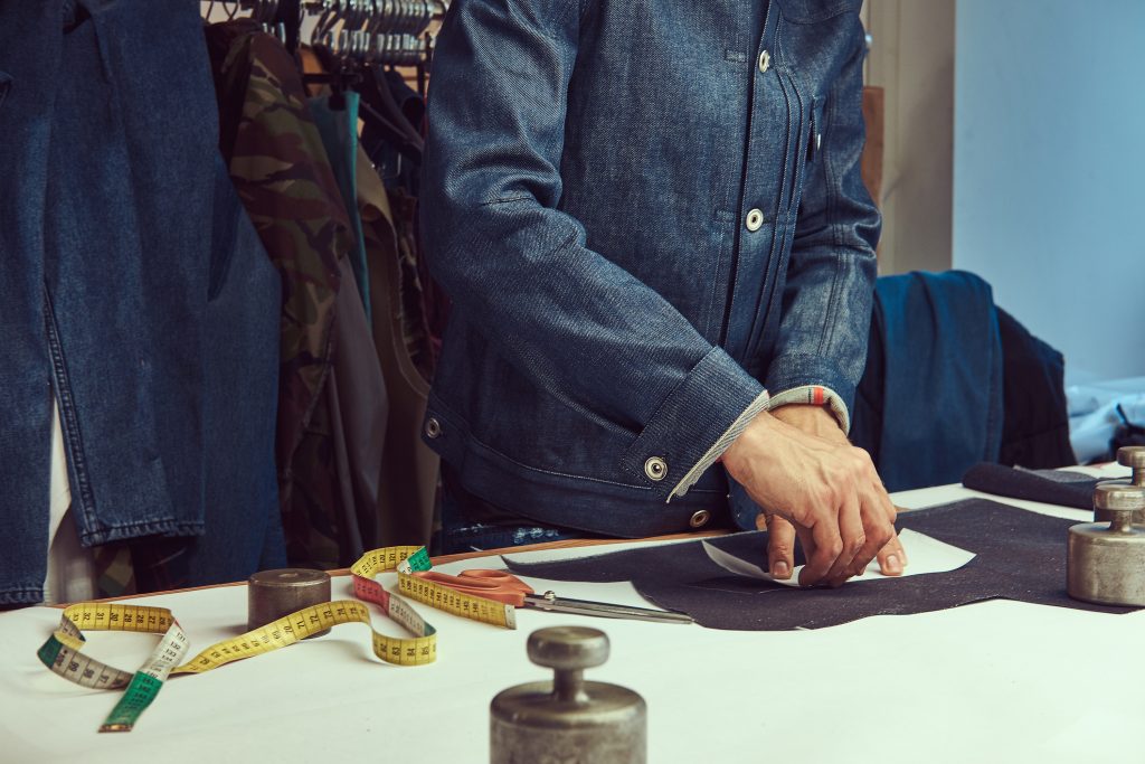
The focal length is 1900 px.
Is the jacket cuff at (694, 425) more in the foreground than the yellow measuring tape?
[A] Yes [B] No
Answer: B
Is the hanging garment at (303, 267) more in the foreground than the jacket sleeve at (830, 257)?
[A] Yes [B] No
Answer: B
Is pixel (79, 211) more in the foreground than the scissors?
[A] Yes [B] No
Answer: B
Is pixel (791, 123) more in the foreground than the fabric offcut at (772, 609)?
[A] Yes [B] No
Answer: B
